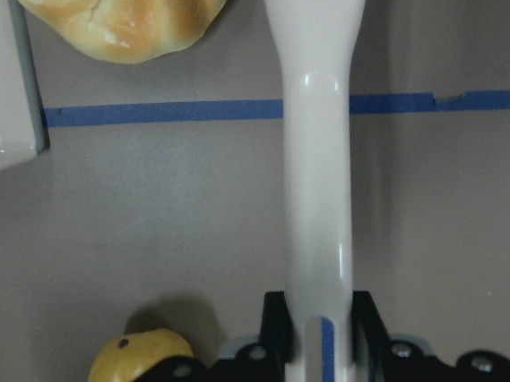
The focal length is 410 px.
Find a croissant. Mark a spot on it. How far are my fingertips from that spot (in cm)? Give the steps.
Where the fingertips would meet: at (318, 320), depth ≈ 16.0 cm
Croissant: at (140, 20), depth ≈ 17.9 cm
Ahead = object depth - fingertip depth = 17.9 - 16.0 = 1.9 cm
Right of the fingertips ≈ -7.6 cm
Down from the fingertips ≈ -12.3 cm
Straight-line distance = √(ahead² + right² + down²) = √(1.9² + (-7.6)² + (-12.3)²) = 14.6 cm
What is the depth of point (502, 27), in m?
0.20
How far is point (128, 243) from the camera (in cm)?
22.8
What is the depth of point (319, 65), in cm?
13.9
